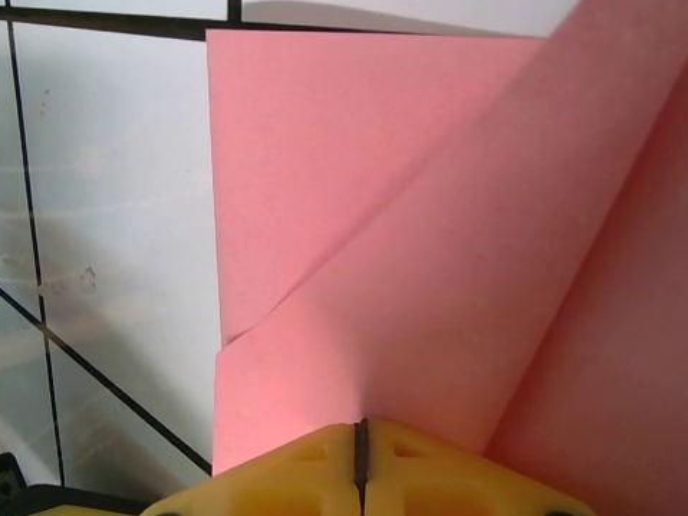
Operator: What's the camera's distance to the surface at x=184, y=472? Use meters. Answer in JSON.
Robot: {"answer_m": 0.149}
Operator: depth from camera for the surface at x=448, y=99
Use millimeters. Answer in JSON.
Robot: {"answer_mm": 72}
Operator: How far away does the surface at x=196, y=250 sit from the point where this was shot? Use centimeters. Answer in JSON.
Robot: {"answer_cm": 12.1}
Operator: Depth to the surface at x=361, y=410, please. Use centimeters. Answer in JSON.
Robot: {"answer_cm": 9.5}
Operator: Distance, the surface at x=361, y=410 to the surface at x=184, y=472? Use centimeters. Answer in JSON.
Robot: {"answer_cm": 7.6}
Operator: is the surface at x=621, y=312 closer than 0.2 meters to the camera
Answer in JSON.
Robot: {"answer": true}
